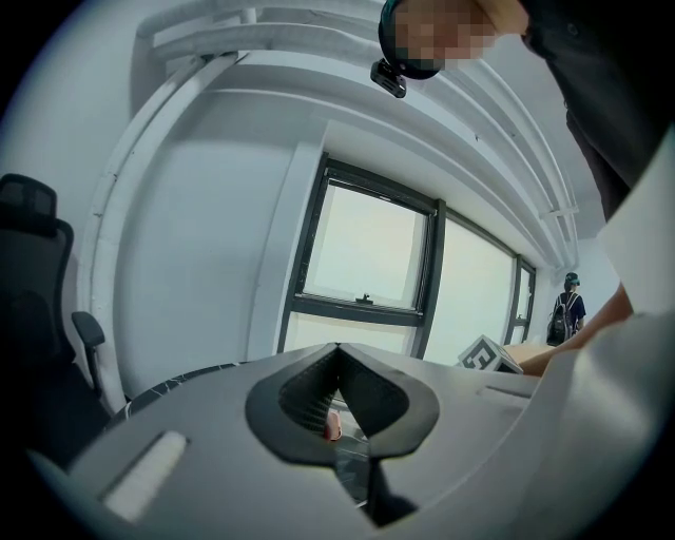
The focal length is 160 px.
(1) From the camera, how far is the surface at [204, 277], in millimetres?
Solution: 497 millimetres
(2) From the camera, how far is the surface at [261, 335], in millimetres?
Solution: 523 millimetres
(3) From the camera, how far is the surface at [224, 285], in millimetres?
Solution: 512 millimetres
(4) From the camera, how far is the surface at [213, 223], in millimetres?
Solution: 509 millimetres
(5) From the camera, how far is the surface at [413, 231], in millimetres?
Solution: 1093 millimetres
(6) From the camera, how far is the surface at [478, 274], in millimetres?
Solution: 1230 millimetres
